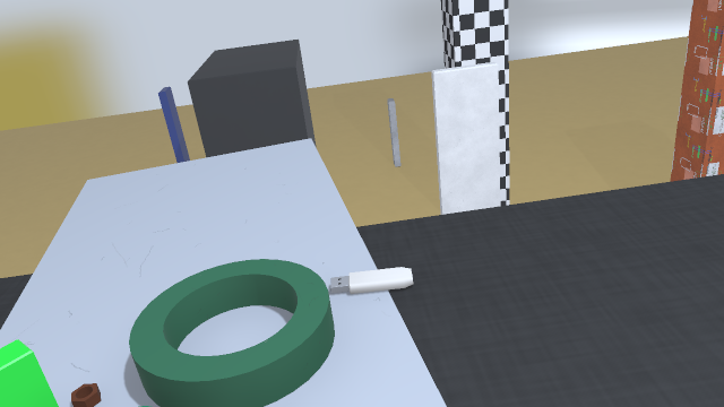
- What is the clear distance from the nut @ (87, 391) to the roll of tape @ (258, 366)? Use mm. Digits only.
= 22
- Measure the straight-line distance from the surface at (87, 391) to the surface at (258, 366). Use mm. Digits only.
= 104
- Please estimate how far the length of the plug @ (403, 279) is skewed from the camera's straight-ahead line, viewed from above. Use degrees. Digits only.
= 88
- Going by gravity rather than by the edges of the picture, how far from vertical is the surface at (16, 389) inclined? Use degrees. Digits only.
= 0
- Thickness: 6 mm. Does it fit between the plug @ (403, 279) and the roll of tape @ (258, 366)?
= Yes.
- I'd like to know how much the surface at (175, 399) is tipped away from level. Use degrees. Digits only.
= 90
